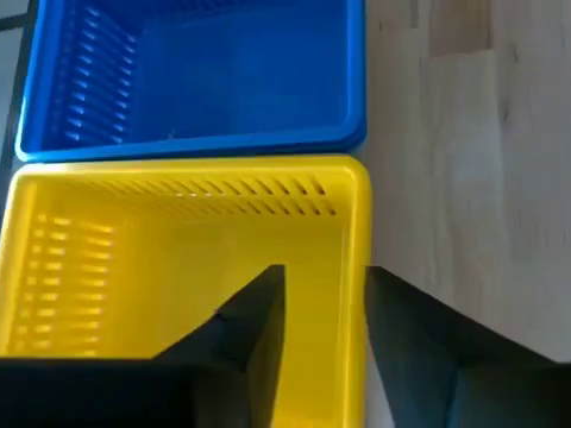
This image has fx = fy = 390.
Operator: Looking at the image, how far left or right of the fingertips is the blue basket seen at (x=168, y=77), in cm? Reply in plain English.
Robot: The lateral move that lines the hand up with the blue basket seen at (x=168, y=77) is 9.6 cm to the left.
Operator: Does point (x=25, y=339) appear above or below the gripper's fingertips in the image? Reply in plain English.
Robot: In the image, point (x=25, y=339) is below the gripper's fingertips.
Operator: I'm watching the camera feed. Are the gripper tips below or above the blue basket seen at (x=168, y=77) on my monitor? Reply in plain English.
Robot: The gripper tips appear below the blue basket seen at (x=168, y=77) in the frame.
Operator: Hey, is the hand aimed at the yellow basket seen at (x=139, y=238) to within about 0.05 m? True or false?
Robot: false
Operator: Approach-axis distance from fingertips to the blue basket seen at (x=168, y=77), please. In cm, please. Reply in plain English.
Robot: Along the gripper's pointing direction, the blue basket seen at (x=168, y=77) lies ahead of the fingertips by 17.4 cm.
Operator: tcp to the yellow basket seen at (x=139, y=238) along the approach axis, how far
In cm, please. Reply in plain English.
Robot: Looking down the gripper's axis, the fingertips are behind the yellow basket seen at (x=139, y=238) by 10.6 cm.
